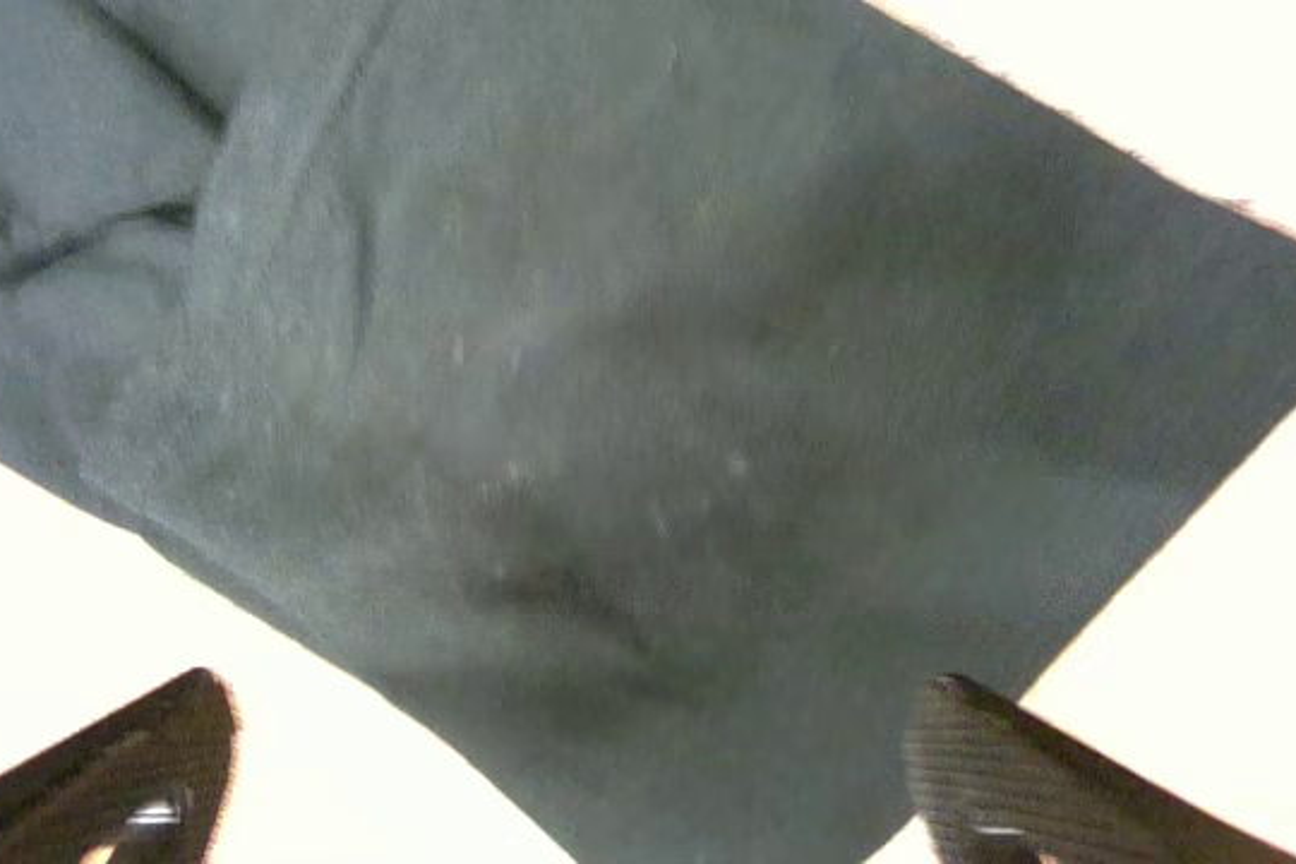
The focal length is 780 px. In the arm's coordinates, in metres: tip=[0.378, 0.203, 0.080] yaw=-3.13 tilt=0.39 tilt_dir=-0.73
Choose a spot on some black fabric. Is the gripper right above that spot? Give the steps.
Black fabric: at (678, 375)
Where the gripper would land: (687, 519)
Error right in the picture ~ -0.003 m
Error up in the picture ~ 0.033 m
Picture right, in the arm's axes = (cos(yaw), sin(yaw)) = (cos(-3.13), sin(-3.13)) = (-1.000, -0.012)
Picture up, in the arm's axes = (-sin(yaw), cos(yaw)) = (0.012, -1.000)
Move = error right * picture right + error up * picture up = -0.003 * (-1.000, -0.012) + 0.033 * (0.012, -1.000) = (0.003, -0.033) m
Target = tip + move = (0.378, 0.203) + (0.003, -0.033) = (0.381, 0.170) m
Length of the move = sqrt(0.003**2 + (-0.033)**2) = 0.033 m
Lined up (within 0.02 m)? 0.033 >= 0.02, so no
